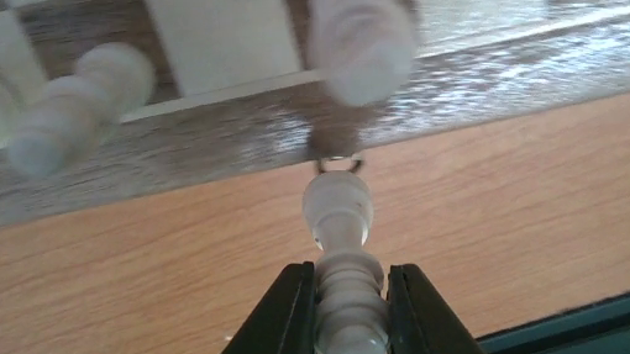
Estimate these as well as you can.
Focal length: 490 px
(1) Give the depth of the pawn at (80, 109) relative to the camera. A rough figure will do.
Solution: 9 centimeters
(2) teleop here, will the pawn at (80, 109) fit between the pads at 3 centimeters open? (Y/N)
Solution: Y
